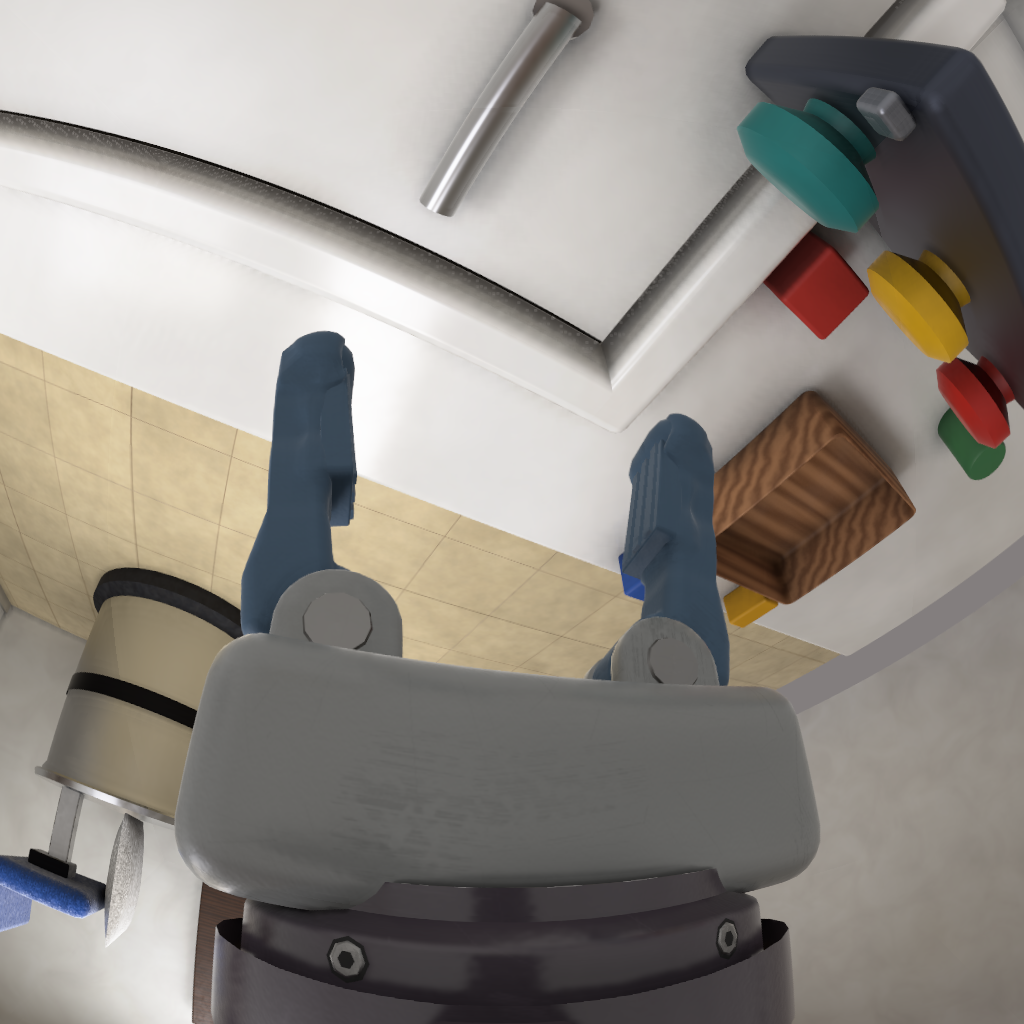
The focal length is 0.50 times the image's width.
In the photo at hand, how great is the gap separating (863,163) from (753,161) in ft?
0.17

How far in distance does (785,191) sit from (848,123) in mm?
50

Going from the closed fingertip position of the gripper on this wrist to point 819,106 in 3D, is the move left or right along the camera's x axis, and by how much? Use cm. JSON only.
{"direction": "right", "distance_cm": 12.8}

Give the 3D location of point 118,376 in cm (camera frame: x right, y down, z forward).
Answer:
(-33.9, -11.7, 34.2)

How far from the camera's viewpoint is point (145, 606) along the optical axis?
1961 millimetres

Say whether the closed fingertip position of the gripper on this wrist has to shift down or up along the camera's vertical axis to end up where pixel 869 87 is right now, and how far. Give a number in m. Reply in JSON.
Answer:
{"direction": "up", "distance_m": 0.121}

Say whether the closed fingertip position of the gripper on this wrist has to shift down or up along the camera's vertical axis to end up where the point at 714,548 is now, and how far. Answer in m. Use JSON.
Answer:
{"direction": "down", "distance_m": 0.033}

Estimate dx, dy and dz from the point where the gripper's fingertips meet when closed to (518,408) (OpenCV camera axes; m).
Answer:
(0.007, -0.054, 0.269)

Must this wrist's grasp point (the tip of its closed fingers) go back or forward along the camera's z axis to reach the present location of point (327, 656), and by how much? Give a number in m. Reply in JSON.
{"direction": "back", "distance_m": 0.073}

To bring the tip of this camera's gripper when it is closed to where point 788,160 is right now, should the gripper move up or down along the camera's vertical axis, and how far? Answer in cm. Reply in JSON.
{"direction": "up", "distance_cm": 10.9}

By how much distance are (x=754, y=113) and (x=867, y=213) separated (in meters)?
0.06

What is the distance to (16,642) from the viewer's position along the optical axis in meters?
2.32

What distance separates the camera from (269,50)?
0.17 metres

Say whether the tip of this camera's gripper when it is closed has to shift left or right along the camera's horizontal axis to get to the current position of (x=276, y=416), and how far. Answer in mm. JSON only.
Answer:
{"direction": "left", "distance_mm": 42}

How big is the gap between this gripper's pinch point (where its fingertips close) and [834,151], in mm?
165

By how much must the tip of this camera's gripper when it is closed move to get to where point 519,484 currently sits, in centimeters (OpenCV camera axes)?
(0.9, 0.1, 32.9)

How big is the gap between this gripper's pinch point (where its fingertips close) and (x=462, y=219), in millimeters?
191

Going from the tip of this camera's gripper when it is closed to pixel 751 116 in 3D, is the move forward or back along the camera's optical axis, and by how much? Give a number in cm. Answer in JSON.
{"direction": "forward", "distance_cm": 3.1}

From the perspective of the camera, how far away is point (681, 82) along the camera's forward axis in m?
0.19

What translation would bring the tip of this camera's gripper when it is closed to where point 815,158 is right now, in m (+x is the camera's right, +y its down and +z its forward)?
(0.116, -0.107, 0.017)
